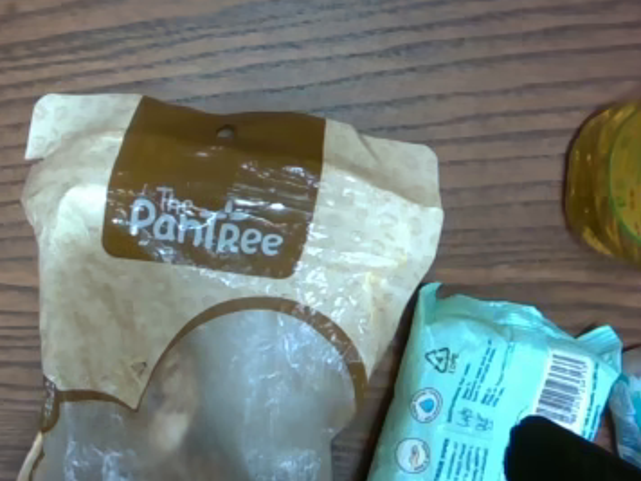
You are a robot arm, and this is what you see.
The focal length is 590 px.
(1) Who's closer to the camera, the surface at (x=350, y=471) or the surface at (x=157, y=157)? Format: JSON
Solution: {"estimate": "surface at (x=157, y=157)"}
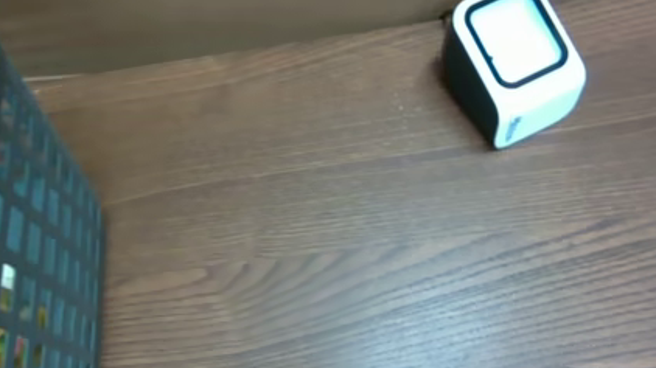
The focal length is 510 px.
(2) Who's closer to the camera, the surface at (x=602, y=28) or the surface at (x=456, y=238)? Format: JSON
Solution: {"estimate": "surface at (x=456, y=238)"}
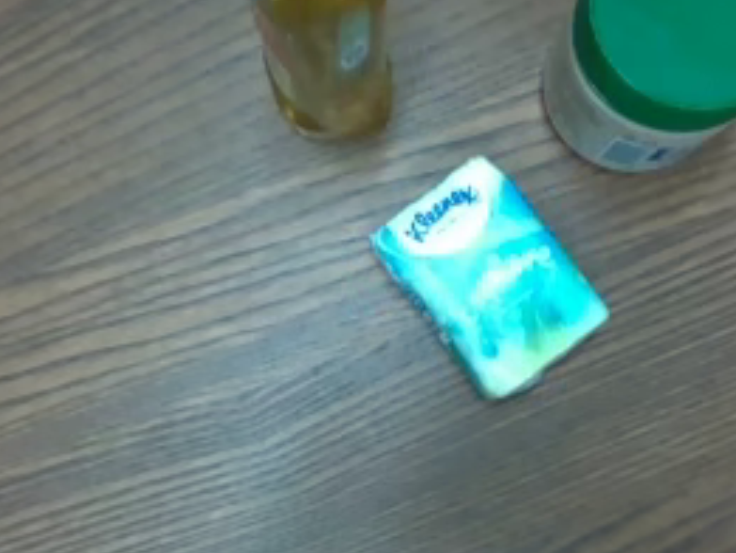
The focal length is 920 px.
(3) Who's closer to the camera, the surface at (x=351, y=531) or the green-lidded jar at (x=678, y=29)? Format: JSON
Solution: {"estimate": "green-lidded jar at (x=678, y=29)"}
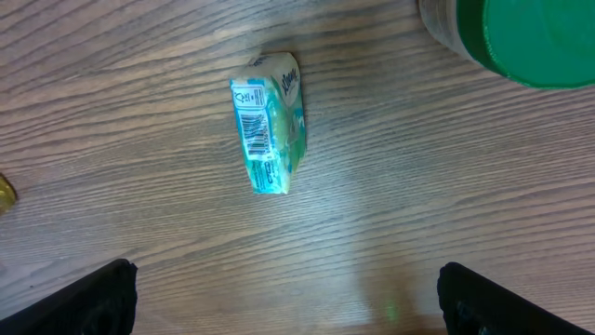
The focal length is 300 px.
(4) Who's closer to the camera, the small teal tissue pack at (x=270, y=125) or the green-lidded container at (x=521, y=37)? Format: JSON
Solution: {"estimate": "green-lidded container"}
